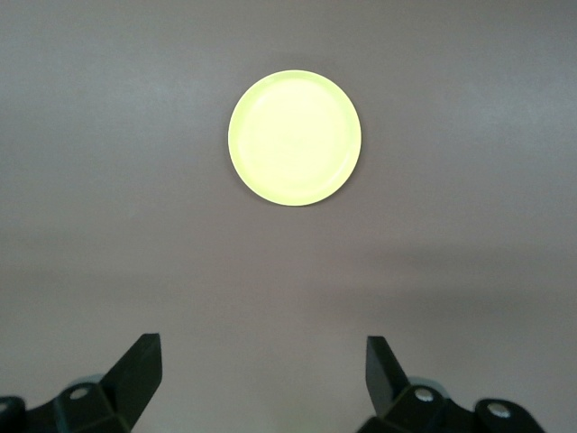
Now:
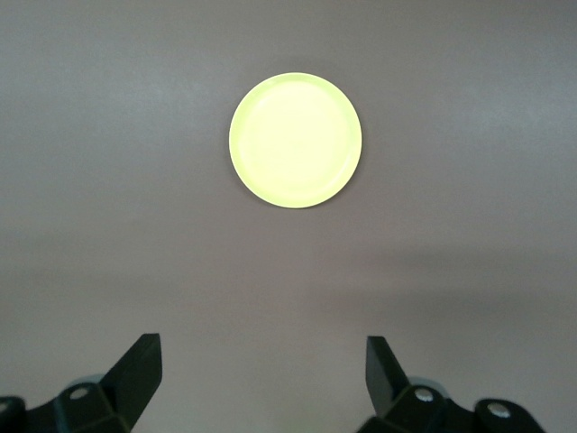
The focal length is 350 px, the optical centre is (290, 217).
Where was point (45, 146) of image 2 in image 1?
[44, 144]
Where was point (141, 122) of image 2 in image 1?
[140, 119]
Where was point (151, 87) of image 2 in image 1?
[149, 84]
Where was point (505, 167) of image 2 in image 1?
[504, 164]
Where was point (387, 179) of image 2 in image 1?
[386, 176]
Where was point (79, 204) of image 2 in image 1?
[78, 202]
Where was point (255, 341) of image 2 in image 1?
[255, 339]
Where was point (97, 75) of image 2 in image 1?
[96, 72]
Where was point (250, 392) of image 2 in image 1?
[249, 390]
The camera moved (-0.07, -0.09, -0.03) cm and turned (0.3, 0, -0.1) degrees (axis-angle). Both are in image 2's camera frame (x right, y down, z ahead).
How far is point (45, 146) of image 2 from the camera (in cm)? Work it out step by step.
Match in image 1: (44, 144)
Lens distortion: small
With the camera's turn undone = (44, 144) rotated by (-0.3, 0, 0.1) degrees = (44, 145)
Disparity in x = 44 - 45 = -1 px, too small to triangulate
Depth by eye ≈ 51.6 cm
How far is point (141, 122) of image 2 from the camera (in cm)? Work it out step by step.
Match in image 1: (140, 119)
Lens distortion: small
With the camera's turn undone = (140, 119) rotated by (-0.3, 0, 0.1) degrees = (140, 121)
Disparity in x = 140 - 141 = -1 px, too small to triangulate
Depth by eye ≈ 50.6 cm
